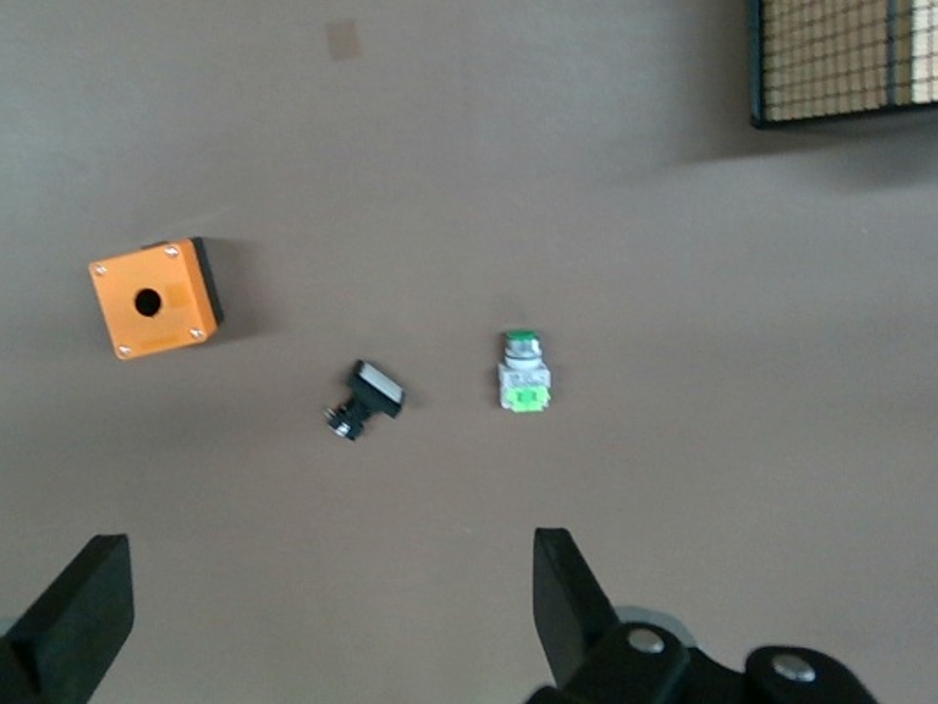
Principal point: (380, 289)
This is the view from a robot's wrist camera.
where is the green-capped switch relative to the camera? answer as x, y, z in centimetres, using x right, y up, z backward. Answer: (11.8, -7.2, -55.4)
